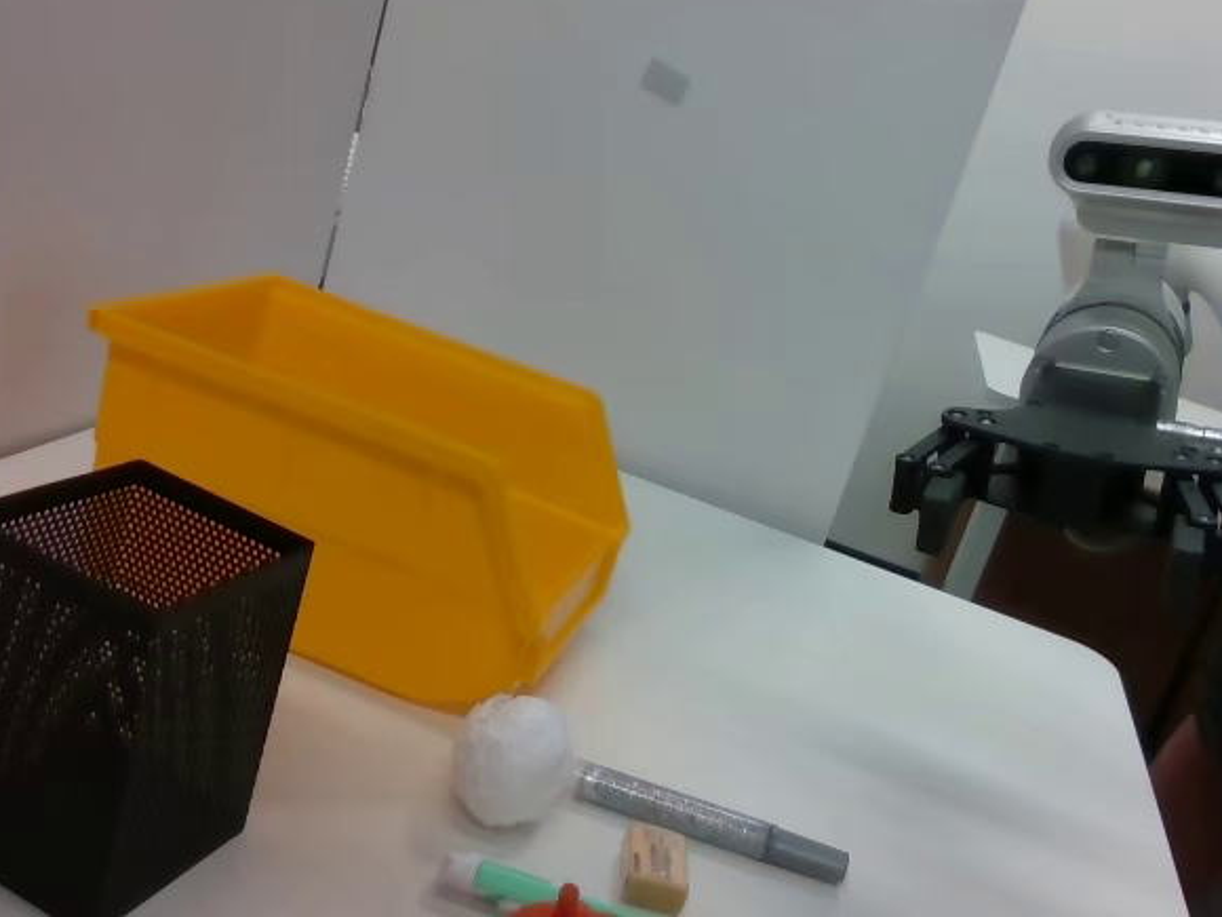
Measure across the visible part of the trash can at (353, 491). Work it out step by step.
Physical size ≈ 24.3 cm
Edge pixels: (99, 399), (607, 584)
Size in the image = √((607 - 99)² + (584 - 399)²) = 541 px
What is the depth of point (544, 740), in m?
0.471
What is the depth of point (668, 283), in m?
0.894
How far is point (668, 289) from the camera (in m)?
0.896
